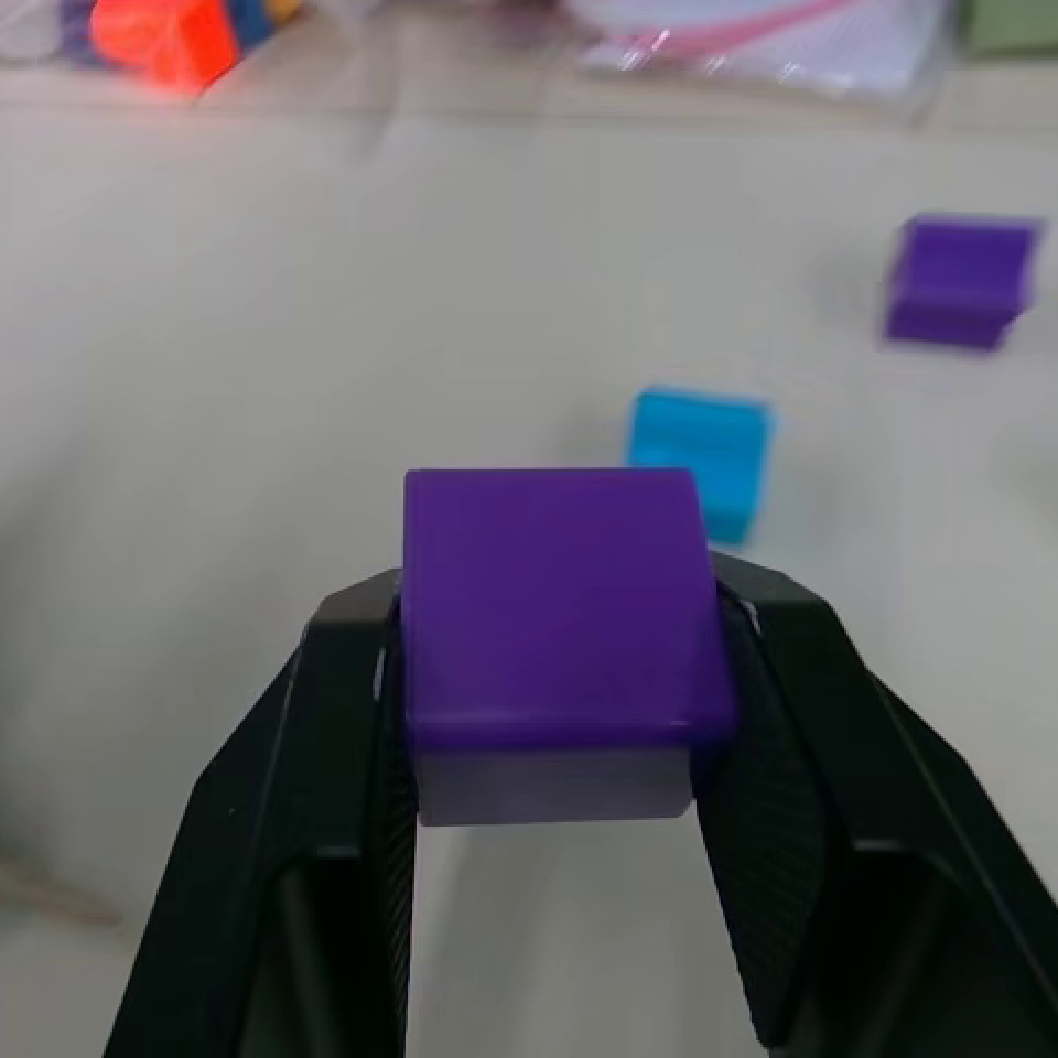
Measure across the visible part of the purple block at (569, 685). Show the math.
Physical size ≈ 3.5 cm
Edge pixels: (563, 470), (574, 820)
Apparent size = √((574 − 563)² + (820 − 470)²) = 350 px
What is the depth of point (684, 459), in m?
0.182
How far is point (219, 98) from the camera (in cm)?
41.3
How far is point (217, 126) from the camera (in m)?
0.395
